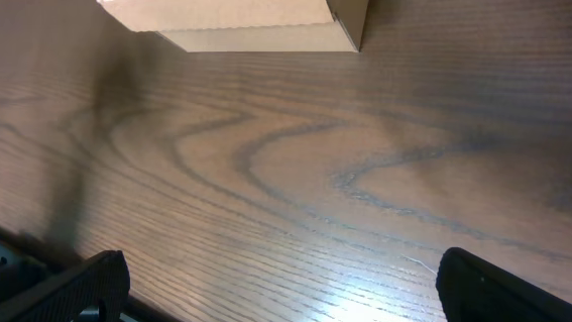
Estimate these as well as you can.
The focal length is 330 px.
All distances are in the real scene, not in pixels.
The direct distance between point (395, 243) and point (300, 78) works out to 6 inches.
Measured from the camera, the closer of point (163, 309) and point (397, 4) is point (397, 4).
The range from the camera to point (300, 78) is 11 inches.
